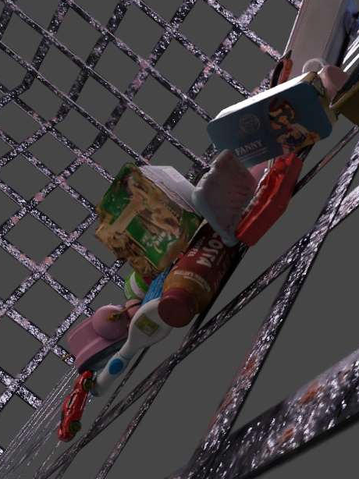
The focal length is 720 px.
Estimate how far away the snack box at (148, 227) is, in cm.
89.3
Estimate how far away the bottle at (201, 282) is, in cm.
82.9
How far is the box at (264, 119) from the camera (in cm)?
100.7
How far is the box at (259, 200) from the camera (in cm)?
89.6
